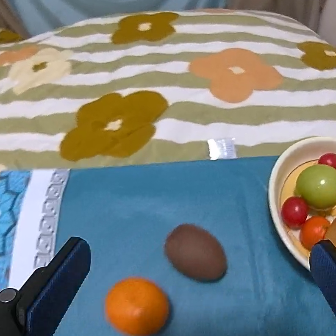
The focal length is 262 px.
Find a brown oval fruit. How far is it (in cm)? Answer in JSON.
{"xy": [197, 258], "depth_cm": 23.4}
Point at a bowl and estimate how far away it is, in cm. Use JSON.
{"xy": [276, 178], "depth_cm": 28.9}
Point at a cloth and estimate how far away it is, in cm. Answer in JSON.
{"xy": [161, 195], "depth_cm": 31.4}
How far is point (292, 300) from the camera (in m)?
0.236
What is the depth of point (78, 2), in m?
1.120
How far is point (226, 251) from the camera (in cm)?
27.0
